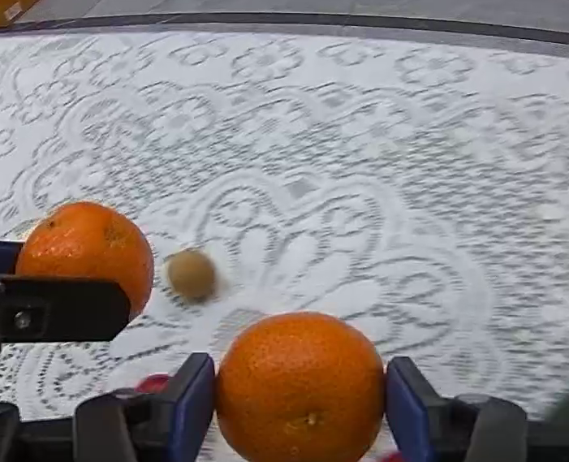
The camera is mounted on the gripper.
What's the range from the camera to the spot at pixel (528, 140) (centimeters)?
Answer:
38.6
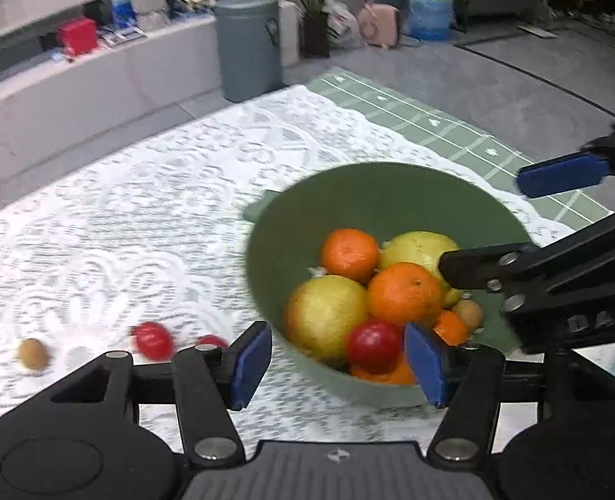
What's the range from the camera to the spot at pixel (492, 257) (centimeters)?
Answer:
15.3
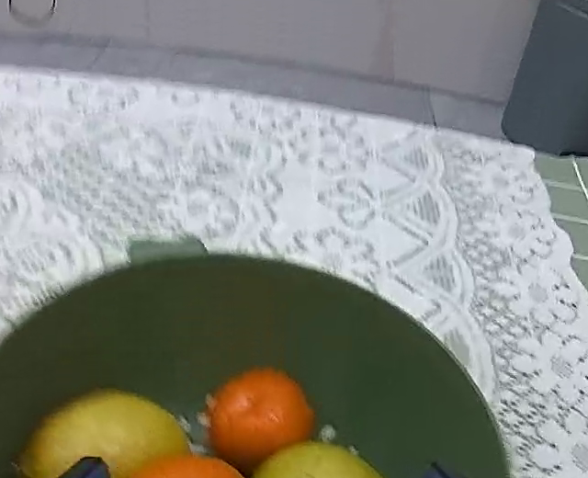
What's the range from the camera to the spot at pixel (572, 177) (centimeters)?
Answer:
57.5
